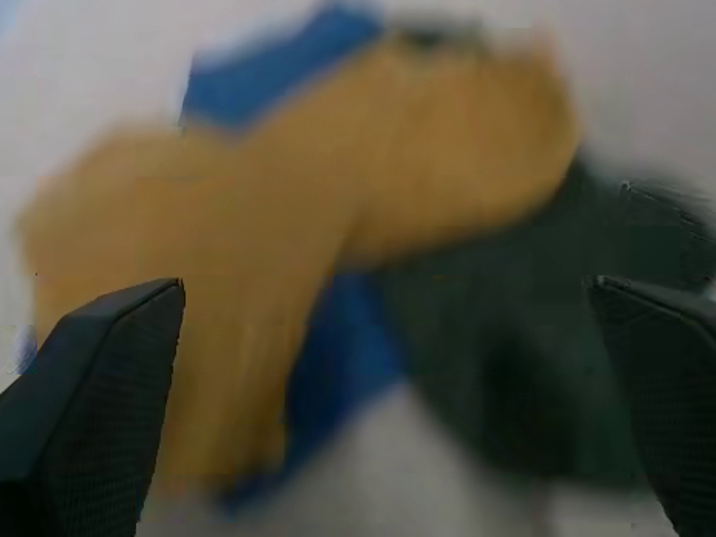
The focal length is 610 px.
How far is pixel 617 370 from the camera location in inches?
3.84

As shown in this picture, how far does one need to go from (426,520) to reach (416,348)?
0.038m

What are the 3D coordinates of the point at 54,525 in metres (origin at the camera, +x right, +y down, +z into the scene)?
(-0.030, 0.025, 0.059)

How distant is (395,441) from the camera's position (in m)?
0.143

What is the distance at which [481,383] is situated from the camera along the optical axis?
14.2 centimetres

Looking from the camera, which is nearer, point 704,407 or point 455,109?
point 704,407

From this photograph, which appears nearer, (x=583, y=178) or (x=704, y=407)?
(x=704, y=407)

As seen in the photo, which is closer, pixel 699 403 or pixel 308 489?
pixel 699 403

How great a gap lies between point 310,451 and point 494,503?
1.69 inches

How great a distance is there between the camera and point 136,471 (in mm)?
80

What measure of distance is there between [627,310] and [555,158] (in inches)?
3.15

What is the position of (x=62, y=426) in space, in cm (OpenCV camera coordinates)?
(-3.0, 1.6, 6.1)

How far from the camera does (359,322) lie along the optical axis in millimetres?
150

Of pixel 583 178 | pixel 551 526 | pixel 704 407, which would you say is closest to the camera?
pixel 704 407

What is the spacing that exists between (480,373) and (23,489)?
0.105 meters

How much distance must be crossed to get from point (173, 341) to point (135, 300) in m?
0.018

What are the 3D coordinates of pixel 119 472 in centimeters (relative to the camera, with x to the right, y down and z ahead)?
(-2.9, 2.5, 7.4)

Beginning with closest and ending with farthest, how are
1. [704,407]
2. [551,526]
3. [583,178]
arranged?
[704,407], [551,526], [583,178]

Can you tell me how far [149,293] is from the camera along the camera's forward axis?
8.9 cm

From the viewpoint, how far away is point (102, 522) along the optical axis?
6.9 centimetres

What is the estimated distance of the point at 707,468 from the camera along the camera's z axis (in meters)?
0.075

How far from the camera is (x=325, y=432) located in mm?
146
